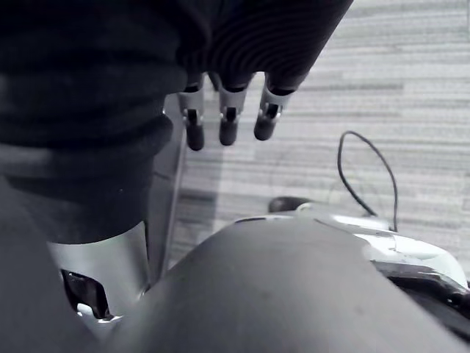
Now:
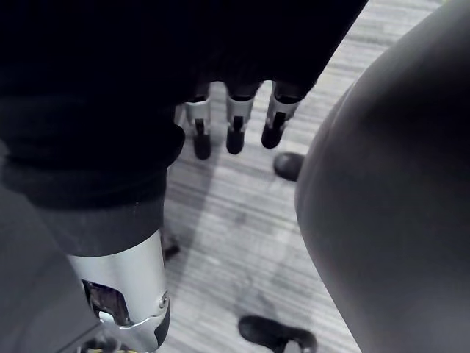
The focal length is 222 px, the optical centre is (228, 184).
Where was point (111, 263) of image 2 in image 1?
on the gripper
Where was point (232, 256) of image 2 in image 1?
hidden
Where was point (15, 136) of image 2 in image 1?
on the gripper
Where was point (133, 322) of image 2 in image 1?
on the gripper
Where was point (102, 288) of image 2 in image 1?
on the gripper
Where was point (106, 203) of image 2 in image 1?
on the gripper
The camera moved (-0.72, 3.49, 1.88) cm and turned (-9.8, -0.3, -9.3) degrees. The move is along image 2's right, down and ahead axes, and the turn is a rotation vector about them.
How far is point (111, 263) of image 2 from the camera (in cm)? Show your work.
Match in image 1: it moves with the camera, so can't triangulate
Depth by eye ≈ 6.5 cm
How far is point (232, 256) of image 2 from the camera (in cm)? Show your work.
Match in image 1: hidden, so can't triangulate
Depth by eye ≈ 61.2 cm
